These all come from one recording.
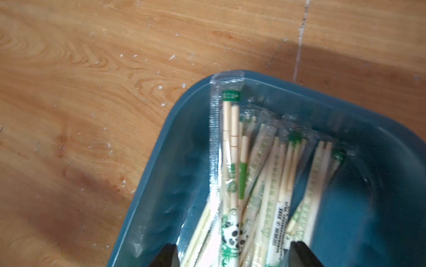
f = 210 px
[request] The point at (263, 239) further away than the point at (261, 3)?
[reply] no
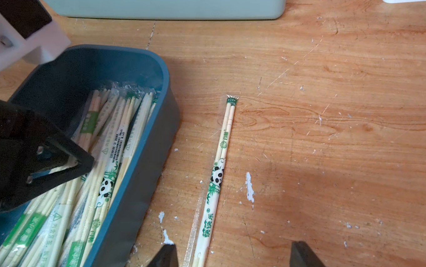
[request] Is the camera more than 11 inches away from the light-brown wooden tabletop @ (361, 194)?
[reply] no
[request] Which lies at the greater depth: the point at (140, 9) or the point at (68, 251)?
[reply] point at (140, 9)
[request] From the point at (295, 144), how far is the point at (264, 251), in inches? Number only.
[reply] 4.0
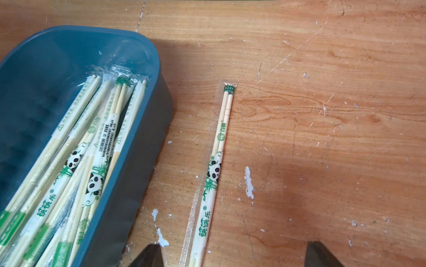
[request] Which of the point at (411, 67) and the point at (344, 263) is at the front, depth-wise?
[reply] point at (344, 263)
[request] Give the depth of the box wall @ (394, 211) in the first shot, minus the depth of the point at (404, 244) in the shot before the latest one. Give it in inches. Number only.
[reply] -1.4
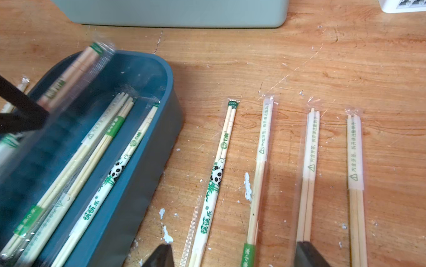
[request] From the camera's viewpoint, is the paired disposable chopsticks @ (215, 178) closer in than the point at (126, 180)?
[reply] no
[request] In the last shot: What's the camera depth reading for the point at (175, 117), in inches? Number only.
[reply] 9.5
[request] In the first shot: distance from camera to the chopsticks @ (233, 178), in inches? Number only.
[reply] 6.3
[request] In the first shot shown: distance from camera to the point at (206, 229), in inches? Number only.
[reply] 7.3
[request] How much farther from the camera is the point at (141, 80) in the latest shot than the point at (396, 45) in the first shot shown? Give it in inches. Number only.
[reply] 4.6
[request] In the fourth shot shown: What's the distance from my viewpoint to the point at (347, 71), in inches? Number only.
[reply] 9.8
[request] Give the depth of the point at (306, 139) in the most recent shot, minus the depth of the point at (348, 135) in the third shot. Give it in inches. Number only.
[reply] 1.2
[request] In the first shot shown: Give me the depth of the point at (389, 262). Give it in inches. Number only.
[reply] 4.5
